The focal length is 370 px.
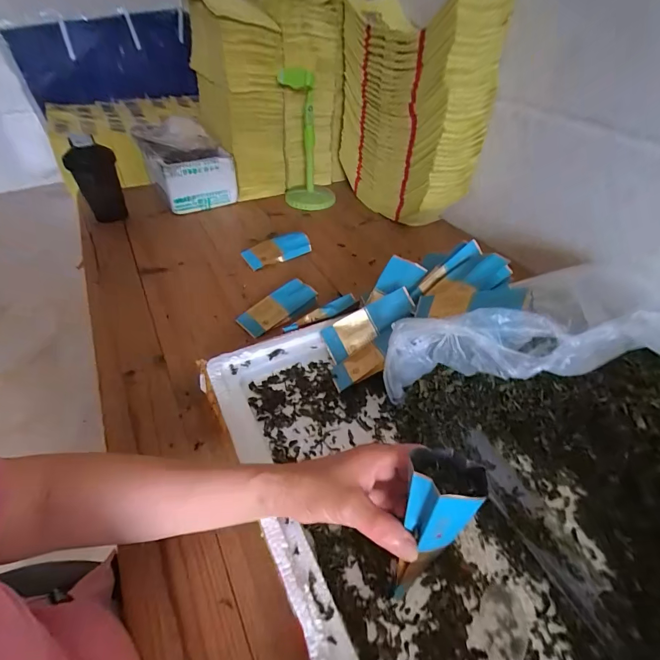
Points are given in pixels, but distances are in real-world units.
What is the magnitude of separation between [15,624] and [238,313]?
1.422ft

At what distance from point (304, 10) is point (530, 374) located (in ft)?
2.610

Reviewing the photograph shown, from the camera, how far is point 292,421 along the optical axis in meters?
0.433

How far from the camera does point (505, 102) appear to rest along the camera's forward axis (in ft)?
2.275

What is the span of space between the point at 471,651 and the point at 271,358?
1.104 ft

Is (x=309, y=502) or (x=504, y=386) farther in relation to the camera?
(x=504, y=386)

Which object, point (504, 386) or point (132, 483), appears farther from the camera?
point (504, 386)

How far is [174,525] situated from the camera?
310 mm

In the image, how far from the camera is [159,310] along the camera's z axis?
618 millimetres

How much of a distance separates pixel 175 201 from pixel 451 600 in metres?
0.827

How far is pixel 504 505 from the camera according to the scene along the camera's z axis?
0.359 m

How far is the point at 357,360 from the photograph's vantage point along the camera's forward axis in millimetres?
479

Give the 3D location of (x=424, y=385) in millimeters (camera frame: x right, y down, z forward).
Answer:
(108, 64, 430)

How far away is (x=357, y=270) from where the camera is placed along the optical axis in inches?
28.49

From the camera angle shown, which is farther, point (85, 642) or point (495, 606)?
point (495, 606)

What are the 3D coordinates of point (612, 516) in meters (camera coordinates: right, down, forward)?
(0.268, 0.176, 0.354)

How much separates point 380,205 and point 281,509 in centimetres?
74.7

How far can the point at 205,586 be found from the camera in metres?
0.329

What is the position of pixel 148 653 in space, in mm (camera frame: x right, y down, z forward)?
(-143, 256, 296)

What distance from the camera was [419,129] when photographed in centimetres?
69.4

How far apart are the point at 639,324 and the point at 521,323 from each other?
88 mm

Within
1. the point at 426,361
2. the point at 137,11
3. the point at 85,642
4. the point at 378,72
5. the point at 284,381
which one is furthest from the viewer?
the point at 137,11

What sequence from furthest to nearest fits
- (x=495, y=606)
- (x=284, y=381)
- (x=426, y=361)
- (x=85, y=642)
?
1. (x=284, y=381)
2. (x=426, y=361)
3. (x=495, y=606)
4. (x=85, y=642)
